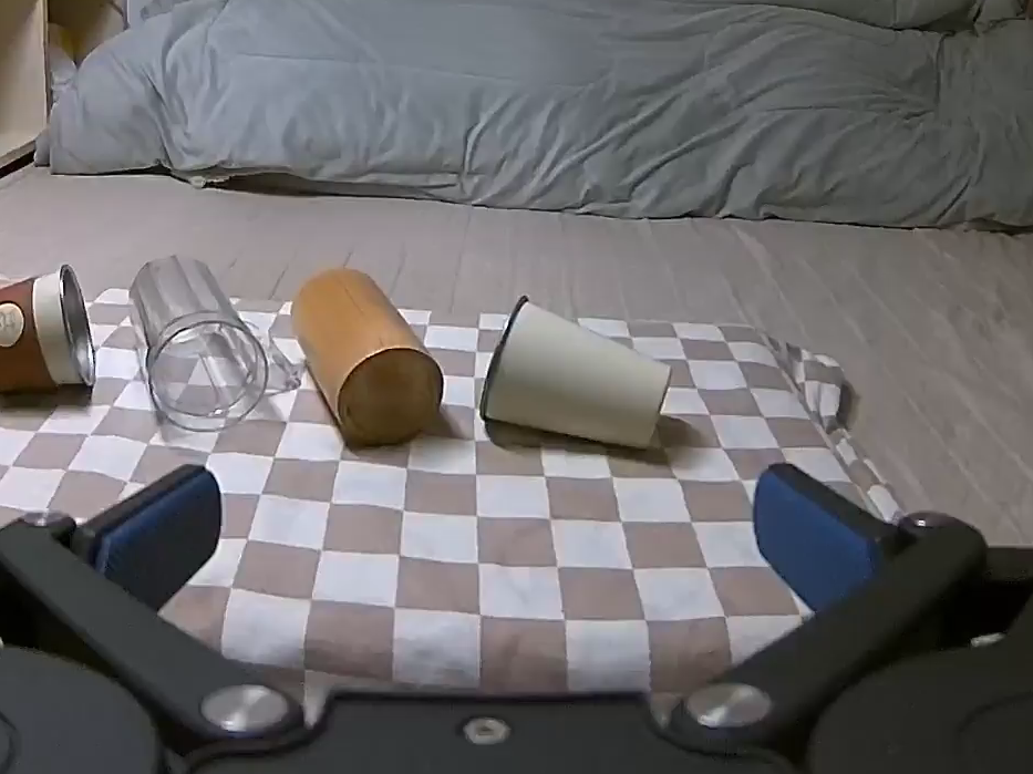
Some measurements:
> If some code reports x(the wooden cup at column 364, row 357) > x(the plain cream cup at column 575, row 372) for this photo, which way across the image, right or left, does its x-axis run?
left
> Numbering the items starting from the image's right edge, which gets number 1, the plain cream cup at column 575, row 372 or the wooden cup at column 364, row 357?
the plain cream cup
